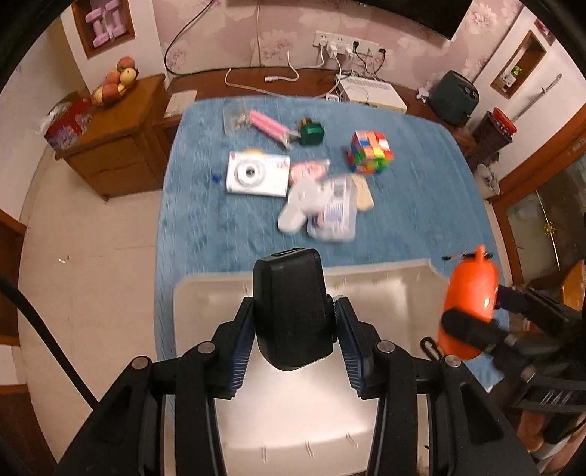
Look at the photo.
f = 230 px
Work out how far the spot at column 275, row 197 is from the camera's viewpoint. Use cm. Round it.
roughly 34 centimeters
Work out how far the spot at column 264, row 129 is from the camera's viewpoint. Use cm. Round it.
roughly 36 centimeters
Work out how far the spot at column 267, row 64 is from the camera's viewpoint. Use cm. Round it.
roughly 92 centimeters
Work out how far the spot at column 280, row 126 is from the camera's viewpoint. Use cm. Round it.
roughly 35 centimeters
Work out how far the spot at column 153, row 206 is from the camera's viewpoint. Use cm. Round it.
roughly 99 centimeters
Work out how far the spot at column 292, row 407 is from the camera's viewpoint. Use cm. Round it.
roughly 24 centimeters
